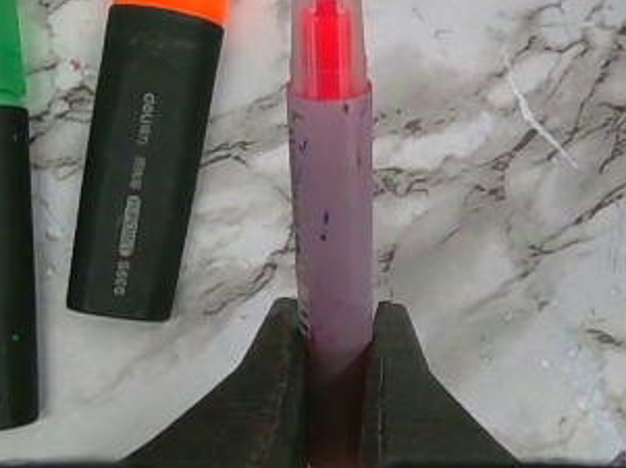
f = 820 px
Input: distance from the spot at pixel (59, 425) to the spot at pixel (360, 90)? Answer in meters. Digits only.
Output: 0.135
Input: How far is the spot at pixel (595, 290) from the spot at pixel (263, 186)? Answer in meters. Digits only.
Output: 0.095
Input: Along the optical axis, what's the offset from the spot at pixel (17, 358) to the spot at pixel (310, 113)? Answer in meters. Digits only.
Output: -0.090
